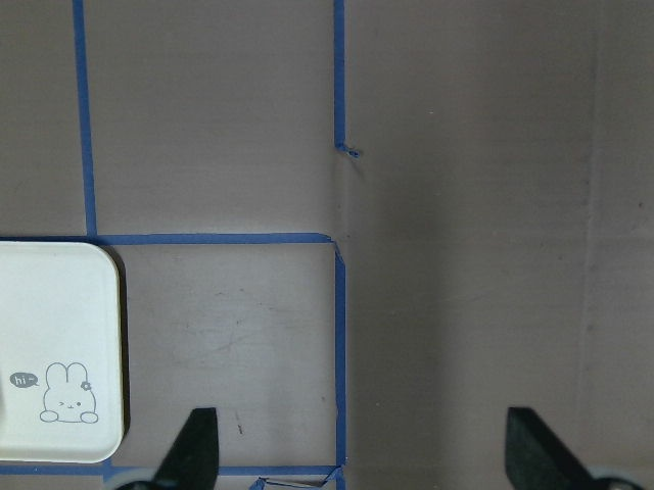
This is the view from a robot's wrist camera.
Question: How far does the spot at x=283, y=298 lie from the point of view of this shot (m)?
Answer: Maybe 0.465 m.

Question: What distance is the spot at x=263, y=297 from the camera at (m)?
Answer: About 0.465 m from the camera.

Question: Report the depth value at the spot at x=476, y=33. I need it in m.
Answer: About 0.436 m.

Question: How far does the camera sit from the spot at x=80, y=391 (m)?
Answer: I'd say 0.476 m.

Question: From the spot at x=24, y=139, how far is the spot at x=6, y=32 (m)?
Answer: They're about 0.099 m apart.

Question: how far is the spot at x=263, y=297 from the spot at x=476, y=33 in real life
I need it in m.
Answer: Just about 0.319 m.

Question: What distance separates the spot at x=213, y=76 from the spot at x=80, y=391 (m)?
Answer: It's about 0.338 m.

